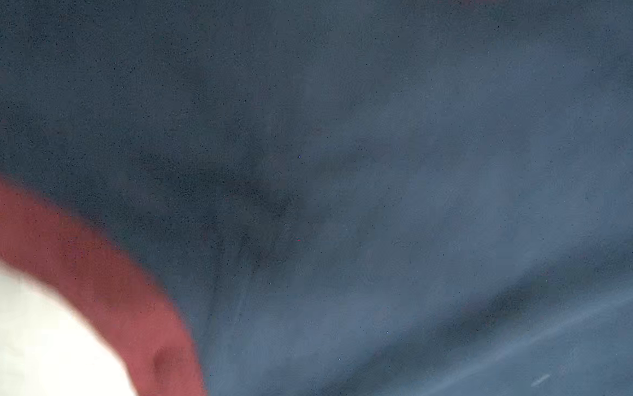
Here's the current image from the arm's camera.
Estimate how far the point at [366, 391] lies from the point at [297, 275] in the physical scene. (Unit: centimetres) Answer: 5.9
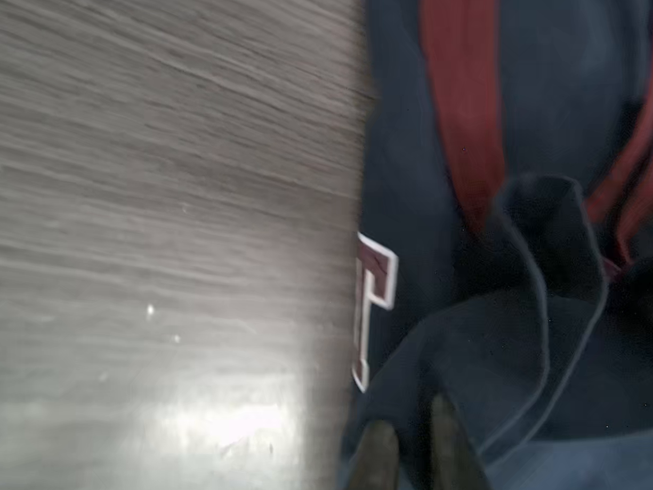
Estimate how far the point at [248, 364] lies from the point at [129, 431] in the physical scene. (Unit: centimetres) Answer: 4.1
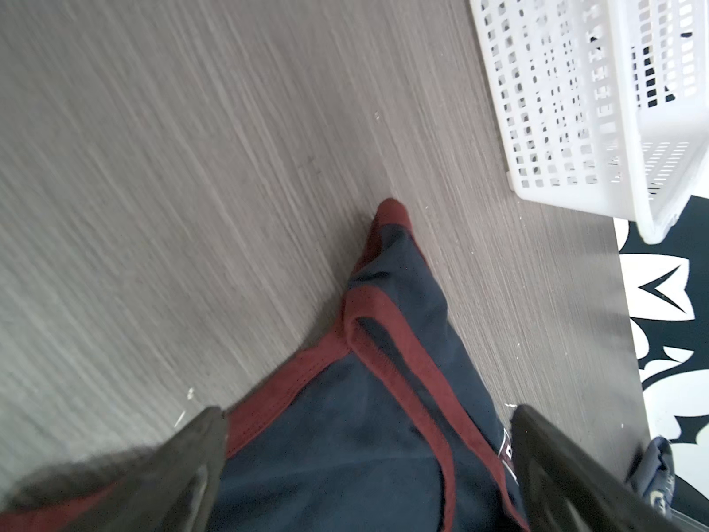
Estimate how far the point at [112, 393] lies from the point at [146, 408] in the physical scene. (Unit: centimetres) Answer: 1.5
